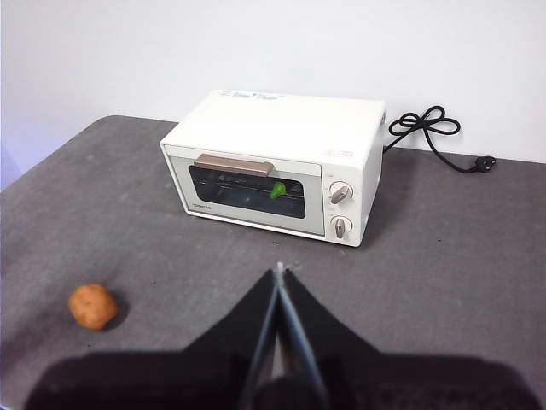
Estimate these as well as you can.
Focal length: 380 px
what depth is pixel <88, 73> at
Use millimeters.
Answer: 1151 millimetres
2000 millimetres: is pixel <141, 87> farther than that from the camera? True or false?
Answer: false
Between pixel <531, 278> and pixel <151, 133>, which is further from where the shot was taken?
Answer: pixel <151, 133>
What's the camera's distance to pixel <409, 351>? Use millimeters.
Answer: 561 millimetres
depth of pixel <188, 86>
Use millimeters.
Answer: 1057 millimetres
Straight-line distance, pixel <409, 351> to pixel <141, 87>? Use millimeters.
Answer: 979 millimetres
